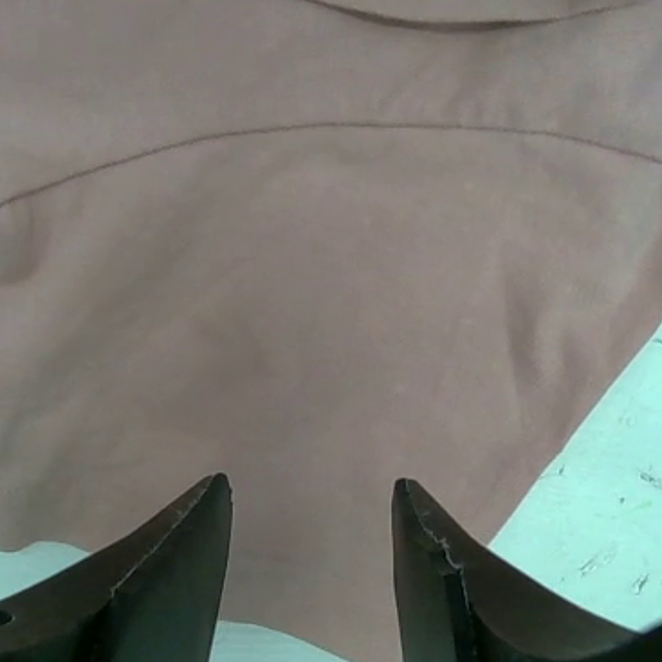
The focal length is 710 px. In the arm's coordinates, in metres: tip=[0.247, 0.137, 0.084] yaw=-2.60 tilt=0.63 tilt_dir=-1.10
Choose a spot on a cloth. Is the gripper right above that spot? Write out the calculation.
Cloth: pixel (332, 235)
Where the gripper would land: (308, 410)
Gap right in the image: about 0.007 m
Gap up in the image: about 0.053 m
Image right, in the arm's axes = (cos(yaw), sin(yaw)) = (cos(-2.60), sin(-2.60)) = (-0.857, -0.516)
Image up, in the arm's axes = (-sin(yaw), cos(yaw)) = (0.516, -0.857)
Move = gap right * image right + gap up * image up = 0.007 * (-0.857, -0.516) + 0.053 * (0.516, -0.857) = (0.021, -0.049) m
Goal = tip + move = (0.247, 0.137) + (0.021, -0.049) = (0.268, 0.088) m
Length of the move = sqrt(0.021^2 + (-0.049)^2) = 0.053 m
Lined up (within 0.02 m)? 0.053 >= 0.02, so no
